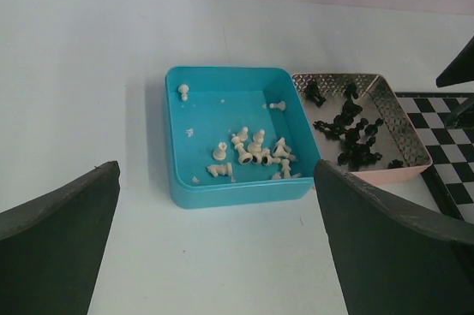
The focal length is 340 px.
The blue tray: how wide?
(a) 48.0 centimetres
(b) 12.0 centimetres
(c) 30.2 centimetres
(d) 19.0 centimetres
(d)

What depth does the camera see the chessboard at?
(a) 9.6 centimetres
(b) 16.5 centimetres
(c) 49.2 centimetres
(d) 28.5 centimetres
(c)

Checking: how far is the blue tray from my camera right now?
(a) 51.9 centimetres
(b) 13.8 centimetres
(c) 26.7 centimetres
(a)

